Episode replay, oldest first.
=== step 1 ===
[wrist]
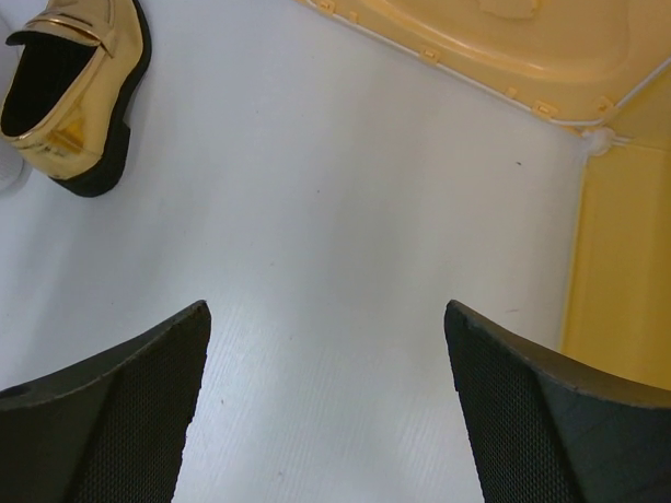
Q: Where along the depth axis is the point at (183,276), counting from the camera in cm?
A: 42.3 cm
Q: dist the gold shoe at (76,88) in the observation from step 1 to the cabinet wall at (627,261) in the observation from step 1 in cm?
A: 53.0 cm
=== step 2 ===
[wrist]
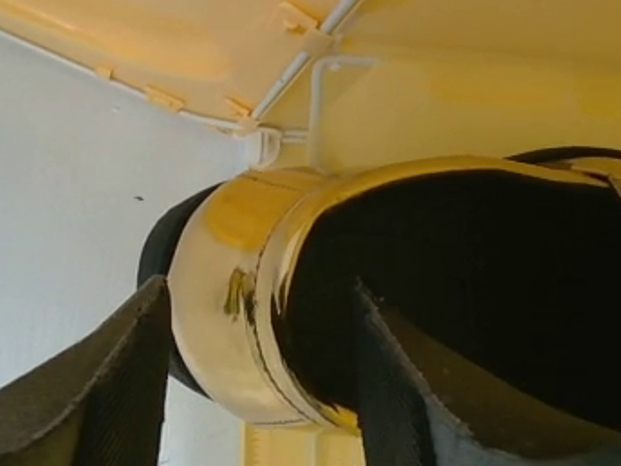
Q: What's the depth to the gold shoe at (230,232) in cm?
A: 17.2 cm
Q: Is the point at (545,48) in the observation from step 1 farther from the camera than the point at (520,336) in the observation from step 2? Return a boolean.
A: true
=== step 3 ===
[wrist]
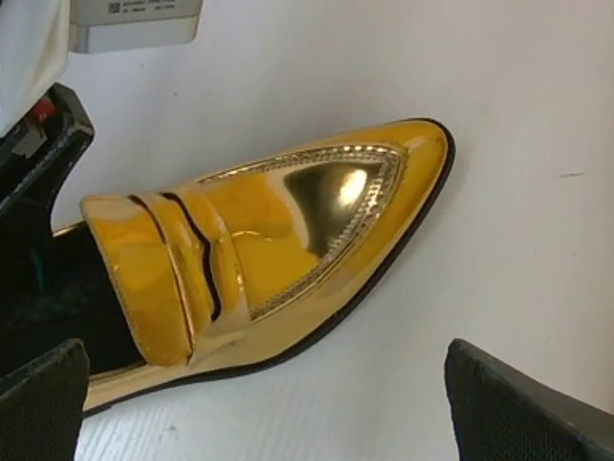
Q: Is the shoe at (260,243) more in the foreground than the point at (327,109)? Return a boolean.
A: true
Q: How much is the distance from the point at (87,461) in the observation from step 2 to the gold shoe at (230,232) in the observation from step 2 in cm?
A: 9.4 cm
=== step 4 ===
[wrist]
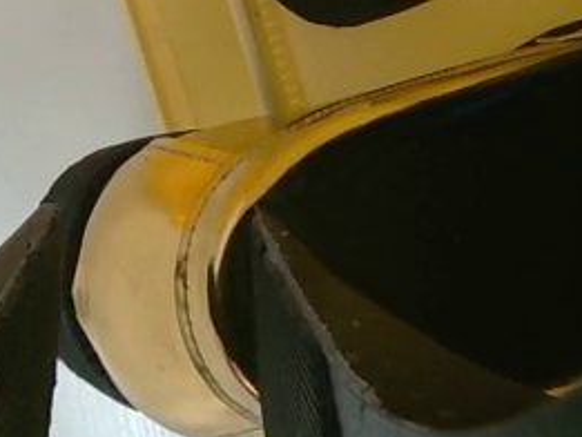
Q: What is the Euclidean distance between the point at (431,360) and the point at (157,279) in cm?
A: 8.2 cm
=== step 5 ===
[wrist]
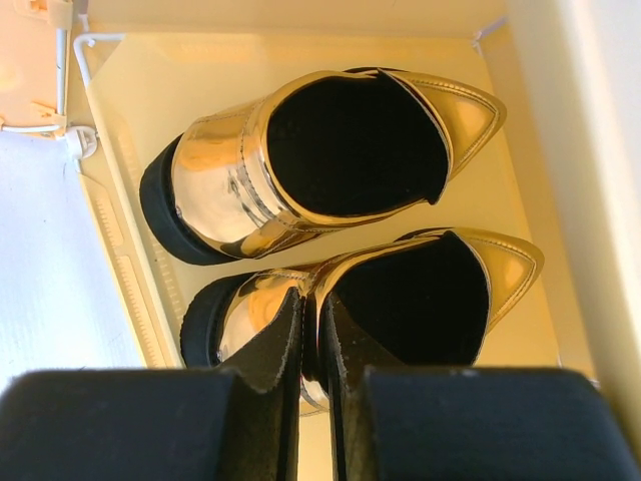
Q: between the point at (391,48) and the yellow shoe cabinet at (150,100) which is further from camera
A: the point at (391,48)
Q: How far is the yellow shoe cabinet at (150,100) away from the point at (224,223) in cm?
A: 9.2 cm
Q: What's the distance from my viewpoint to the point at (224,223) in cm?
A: 16.4 cm
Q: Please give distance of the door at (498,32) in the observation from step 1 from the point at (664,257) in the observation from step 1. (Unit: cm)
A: 25.7 cm
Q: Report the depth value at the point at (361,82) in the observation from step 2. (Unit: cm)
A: 25.8 cm
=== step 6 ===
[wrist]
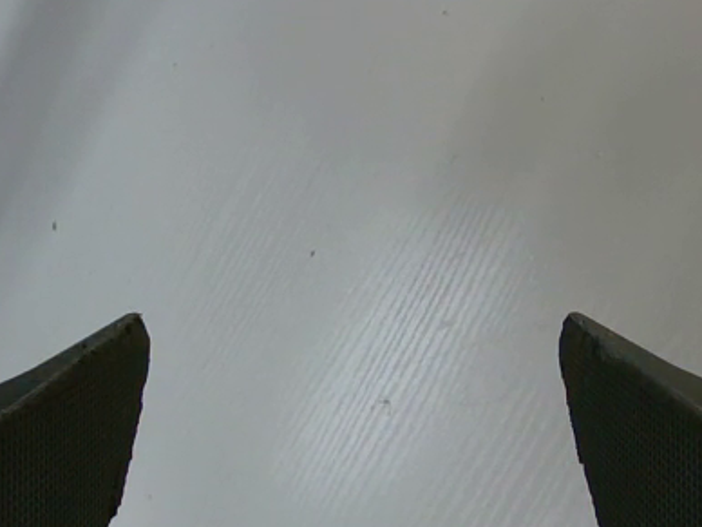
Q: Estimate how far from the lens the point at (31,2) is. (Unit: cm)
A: 47.2 cm
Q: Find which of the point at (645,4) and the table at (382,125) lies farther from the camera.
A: the table at (382,125)
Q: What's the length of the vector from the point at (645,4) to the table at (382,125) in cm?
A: 13.2 cm
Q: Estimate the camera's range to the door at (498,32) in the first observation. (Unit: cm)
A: 38.1 cm
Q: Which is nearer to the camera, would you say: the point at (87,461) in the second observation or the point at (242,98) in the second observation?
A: the point at (87,461) in the second observation
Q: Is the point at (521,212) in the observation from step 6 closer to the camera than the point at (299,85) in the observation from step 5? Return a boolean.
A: false
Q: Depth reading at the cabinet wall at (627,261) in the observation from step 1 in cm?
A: 39.6 cm
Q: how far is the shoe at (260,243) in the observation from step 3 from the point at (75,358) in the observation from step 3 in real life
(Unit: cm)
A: 14.8 cm
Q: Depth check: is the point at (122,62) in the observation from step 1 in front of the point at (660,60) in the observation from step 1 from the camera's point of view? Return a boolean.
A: false
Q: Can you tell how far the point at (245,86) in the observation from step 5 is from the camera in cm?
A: 23.5 cm
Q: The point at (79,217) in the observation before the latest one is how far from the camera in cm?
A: 32.0 cm
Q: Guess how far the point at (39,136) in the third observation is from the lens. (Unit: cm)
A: 18.3 cm
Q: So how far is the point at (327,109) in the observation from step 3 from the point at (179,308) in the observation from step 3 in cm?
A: 16.5 cm
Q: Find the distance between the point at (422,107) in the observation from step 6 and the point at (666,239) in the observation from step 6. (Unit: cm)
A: 12.8 cm
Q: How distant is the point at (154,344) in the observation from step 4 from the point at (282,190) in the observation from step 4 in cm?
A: 3.8 cm
